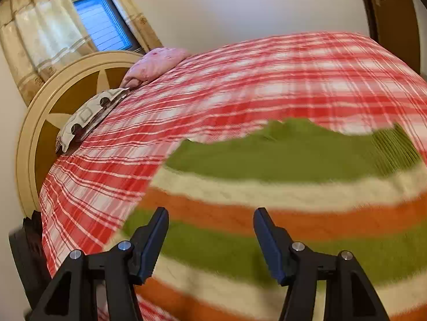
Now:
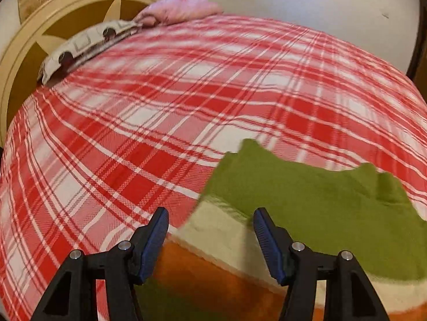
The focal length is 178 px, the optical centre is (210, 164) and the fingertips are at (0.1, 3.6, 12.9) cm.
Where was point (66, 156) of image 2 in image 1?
[97, 186]
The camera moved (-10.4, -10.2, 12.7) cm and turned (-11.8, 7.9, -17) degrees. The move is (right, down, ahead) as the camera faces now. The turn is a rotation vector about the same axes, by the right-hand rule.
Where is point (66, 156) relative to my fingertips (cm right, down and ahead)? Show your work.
Same point in image 1: (97, 186)
Lens distortion: noticeable, but triangulation still works here
With the camera's turn undone = (97, 186) rotated by (11.8, -7.9, 17) degrees = (61, 108)
Parallax in y = 108 - 156 = -48 px
Pixels from centre = 108 - 164 = -56 px
Depth = (focal length * move down - pixels from centre * move ahead) / parallax = (178 * (-10.2) - (-56) * 12.7) / (-48) = (-1815.6 - (-711.2)) / (-48) = -1104.4 / (-48) = 23.0 cm
Right of the camera: about -24.6 cm
Down from the camera: about -1.3 cm
From the fingertips = (right, down, depth) - fingertips = (-24.6, -1.3, 23.0) - (0.1, 3.6, 12.9) = (-24.7, -4.9, 10.1) cm
Between the fingers? no
